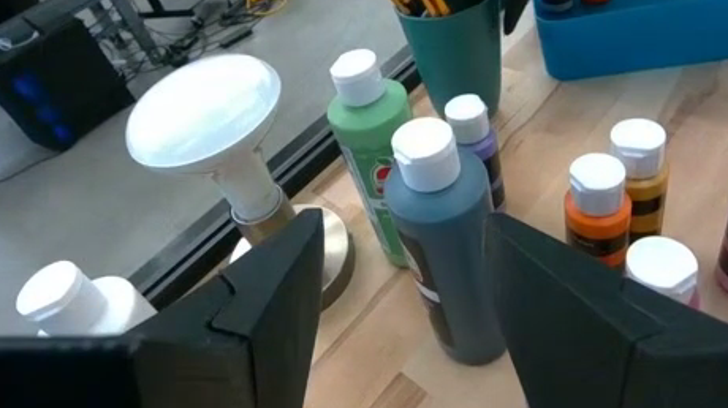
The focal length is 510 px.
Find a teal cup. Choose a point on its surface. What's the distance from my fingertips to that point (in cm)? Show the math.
Where the fingertips would meet: pixel (405, 232), depth ≈ 11.0 cm
Teal cup: pixel (453, 30), depth ≈ 38.8 cm
Ahead = object depth − fingertip depth = 38.8 − 11.0 = 27.8 cm
Right of the fingertips ≈ 6.2 cm
Down from the fingertips ≈ -10.3 cm
Total distance = √(ahead² + right² + down²) = √(27.8² + 6.2² + (-10.3)²) = 30.3 cm
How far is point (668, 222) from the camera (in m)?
0.338
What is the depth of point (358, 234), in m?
0.408
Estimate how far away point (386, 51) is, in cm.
228.8
